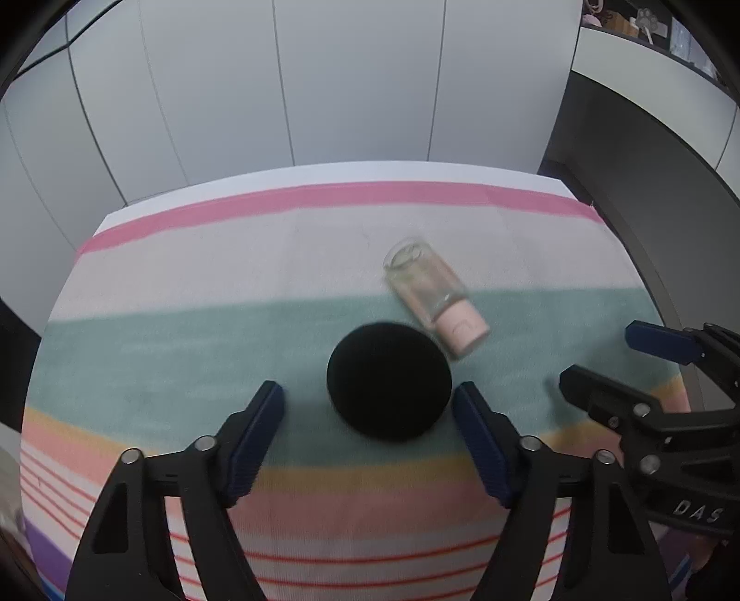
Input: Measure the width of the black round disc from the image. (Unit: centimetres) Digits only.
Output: 5.2
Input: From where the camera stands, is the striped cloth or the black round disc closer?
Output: black round disc
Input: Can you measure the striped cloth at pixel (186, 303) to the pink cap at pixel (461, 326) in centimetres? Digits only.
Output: 15.4
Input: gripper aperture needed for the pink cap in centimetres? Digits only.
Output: 2.0
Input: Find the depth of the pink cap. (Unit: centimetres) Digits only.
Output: 11.8
